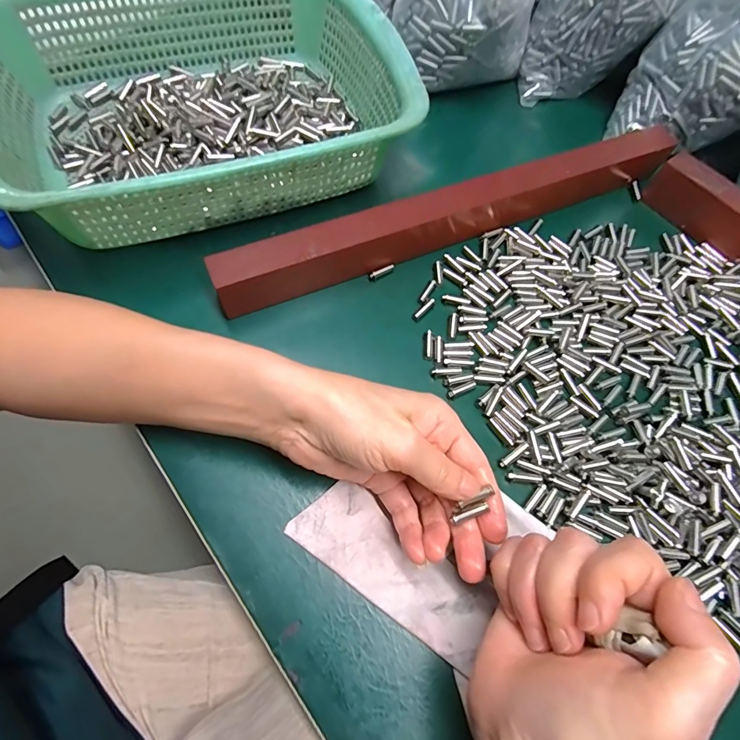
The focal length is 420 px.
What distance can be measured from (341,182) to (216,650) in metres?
0.380

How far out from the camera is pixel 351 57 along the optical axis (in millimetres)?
363

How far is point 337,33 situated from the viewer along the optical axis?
1.200 feet

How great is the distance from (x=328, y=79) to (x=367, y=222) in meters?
0.197

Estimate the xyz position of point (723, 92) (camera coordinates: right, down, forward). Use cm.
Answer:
(28.5, -22.3, 33.6)

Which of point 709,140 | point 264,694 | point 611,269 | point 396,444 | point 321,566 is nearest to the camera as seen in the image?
point 396,444

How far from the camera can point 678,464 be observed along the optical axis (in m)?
0.259

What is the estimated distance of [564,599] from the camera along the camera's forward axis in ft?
0.540

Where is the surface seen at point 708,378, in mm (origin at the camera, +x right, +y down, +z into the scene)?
(241, 6, 296)

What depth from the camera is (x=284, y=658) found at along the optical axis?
0.687 ft

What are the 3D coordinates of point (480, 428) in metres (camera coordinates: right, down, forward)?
(0.073, 0.039, 0.273)

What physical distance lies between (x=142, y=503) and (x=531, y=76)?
0.621 metres

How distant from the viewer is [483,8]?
0.345 metres

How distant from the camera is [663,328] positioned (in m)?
0.311

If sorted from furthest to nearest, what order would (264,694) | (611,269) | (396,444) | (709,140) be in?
1. (709,140)
2. (611,269)
3. (264,694)
4. (396,444)

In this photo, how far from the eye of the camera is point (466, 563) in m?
0.204

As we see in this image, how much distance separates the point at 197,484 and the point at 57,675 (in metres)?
0.205

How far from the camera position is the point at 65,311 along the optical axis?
9.02 inches

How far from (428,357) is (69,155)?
31.5 centimetres

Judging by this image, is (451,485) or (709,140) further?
(709,140)

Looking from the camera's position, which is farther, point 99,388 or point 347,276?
point 347,276

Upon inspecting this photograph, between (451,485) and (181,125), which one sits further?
(181,125)

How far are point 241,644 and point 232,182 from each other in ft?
1.138
